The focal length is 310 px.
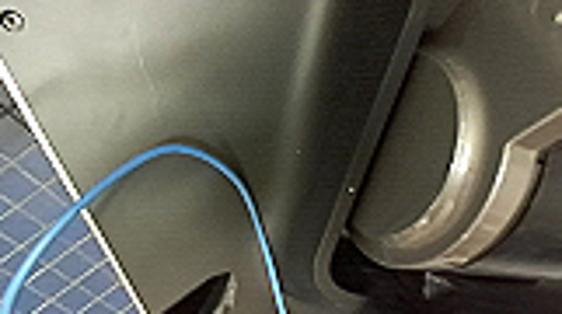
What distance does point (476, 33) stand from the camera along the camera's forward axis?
0.14 m

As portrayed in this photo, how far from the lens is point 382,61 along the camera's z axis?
15.5cm

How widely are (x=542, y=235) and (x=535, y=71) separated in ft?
0.22

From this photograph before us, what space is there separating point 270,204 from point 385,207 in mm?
70

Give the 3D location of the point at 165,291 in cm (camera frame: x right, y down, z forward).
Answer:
(-7.1, 8.3, 18.9)

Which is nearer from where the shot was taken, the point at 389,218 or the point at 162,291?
the point at 389,218

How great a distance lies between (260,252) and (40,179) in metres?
0.43

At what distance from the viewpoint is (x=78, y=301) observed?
54.5 centimetres

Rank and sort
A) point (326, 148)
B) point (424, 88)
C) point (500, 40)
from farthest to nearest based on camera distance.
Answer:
point (326, 148) → point (424, 88) → point (500, 40)

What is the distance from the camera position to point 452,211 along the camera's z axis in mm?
127

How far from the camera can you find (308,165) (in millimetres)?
185

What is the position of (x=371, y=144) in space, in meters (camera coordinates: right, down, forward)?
(0.047, -0.006, 0.164)

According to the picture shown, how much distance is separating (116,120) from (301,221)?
0.386ft

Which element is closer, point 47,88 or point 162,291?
point 47,88

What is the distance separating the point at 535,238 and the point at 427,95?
0.07 m

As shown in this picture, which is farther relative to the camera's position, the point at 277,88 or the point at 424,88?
the point at 277,88

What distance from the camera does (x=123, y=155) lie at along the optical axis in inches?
6.54

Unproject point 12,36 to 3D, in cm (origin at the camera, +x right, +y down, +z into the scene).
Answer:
(-12.3, -5.5, 14.1)

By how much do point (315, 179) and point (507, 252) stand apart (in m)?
0.10

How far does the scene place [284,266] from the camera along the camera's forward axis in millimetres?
201

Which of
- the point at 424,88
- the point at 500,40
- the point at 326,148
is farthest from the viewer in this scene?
the point at 326,148

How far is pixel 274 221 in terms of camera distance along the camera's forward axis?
0.20 meters

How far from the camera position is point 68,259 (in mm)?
513
